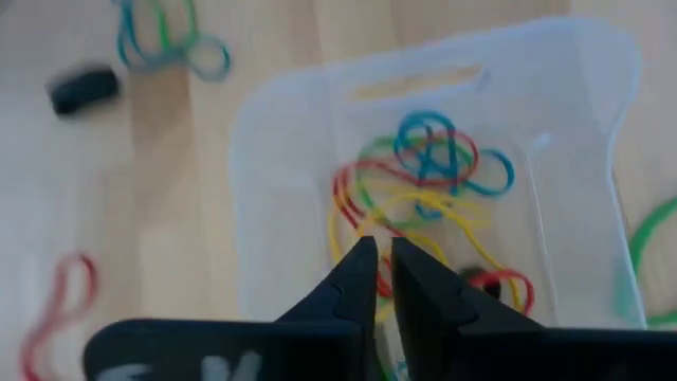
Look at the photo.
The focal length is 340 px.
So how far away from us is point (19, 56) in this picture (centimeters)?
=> 26.7 centimeters.
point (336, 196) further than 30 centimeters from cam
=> No.
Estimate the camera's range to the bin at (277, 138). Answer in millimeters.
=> 213 millimeters.
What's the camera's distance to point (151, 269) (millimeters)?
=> 220 millimeters.
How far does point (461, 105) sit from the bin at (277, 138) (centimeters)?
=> 11.1 centimeters.
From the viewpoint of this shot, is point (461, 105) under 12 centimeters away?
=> No.
